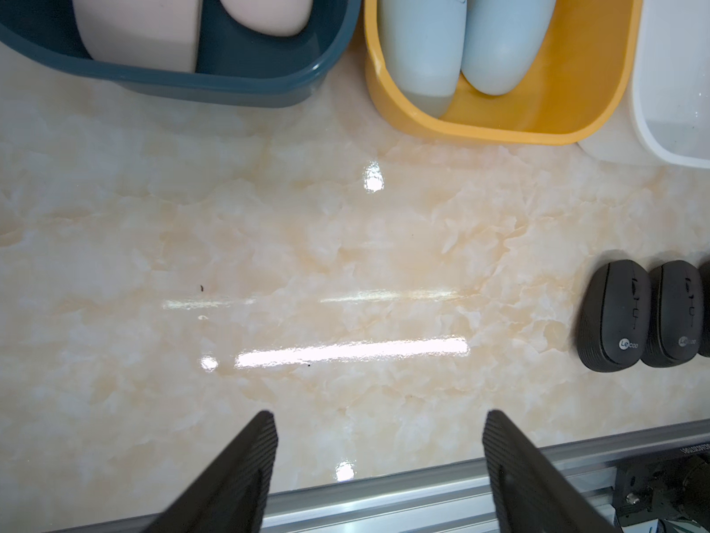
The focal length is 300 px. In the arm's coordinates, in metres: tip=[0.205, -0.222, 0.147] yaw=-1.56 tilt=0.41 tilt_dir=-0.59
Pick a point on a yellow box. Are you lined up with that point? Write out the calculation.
Yellow box: at (562, 102)
Spot straight below the gripper: (340, 306)
Error right in the picture: about 0.160 m
Error up in the picture: about 0.140 m
Picture right, in the arm's axes = (cos(yaw), sin(yaw)) = (cos(-1.56), sin(-1.56)) = (0.011, -1.000)
Picture up, in the arm's axes = (-sin(yaw), cos(yaw)) = (1.000, 0.011)
Move = error right * picture right + error up * picture up = 0.160 * (0.011, -1.000) + 0.140 * (1.000, 0.011) = (0.142, -0.158) m
New position = tip + move = (0.205, -0.222) + (0.142, -0.158) = (0.347, -0.380) m
Length of the move = sqrt(0.142^2 + (-0.158)^2) = 0.212 m
Lined up (within 0.02 m)? 0.212 >= 0.02, so no
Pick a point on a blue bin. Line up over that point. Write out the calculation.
Blue bin: at (242, 50)
Spot straight below the gripper: (340, 306)
Error right in the picture: about -0.058 m
Error up in the picture: about 0.161 m
Picture right, in the arm's axes = (cos(yaw), sin(yaw)) = (cos(-1.56), sin(-1.56)) = (0.011, -1.000)
Picture up, in the arm's axes = (-sin(yaw), cos(yaw)) = (1.000, 0.011)
Move = error right * picture right + error up * picture up = -0.058 * (0.011, -1.000) + 0.161 * (1.000, 0.011) = (0.160, 0.060) m
New position = tip + move = (0.205, -0.222) + (0.160, 0.060) = (0.365, -0.162) m
Length of the move = sqrt(0.160^2 + 0.060^2) = 0.171 m
Lined up before the move (within 0.02 m)? 0.171 >= 0.02, so no
